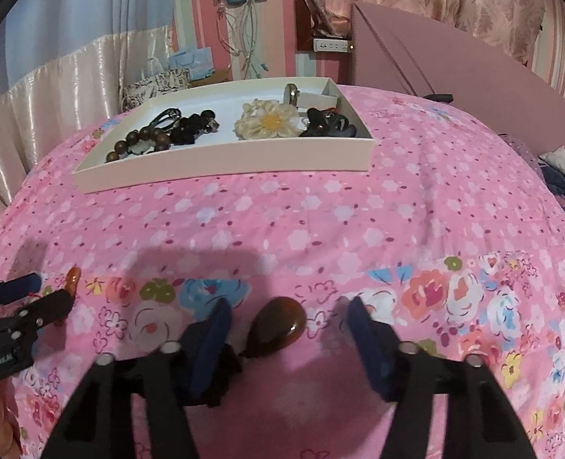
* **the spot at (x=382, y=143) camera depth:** 24.5 centimeters.
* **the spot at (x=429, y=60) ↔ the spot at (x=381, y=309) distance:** 113.0 centimeters.
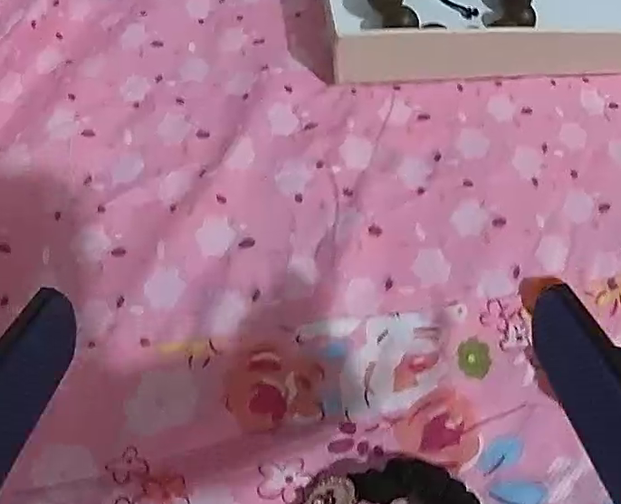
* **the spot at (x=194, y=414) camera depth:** 18.9 centimeters.
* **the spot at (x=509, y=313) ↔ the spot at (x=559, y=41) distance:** 13.3 centimeters.
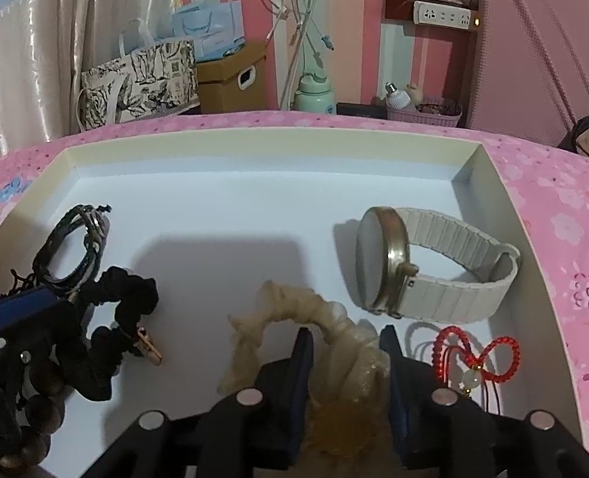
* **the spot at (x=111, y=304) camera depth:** 15.9 centimeters.
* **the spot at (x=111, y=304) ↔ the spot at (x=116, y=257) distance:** 3.4 centimeters.
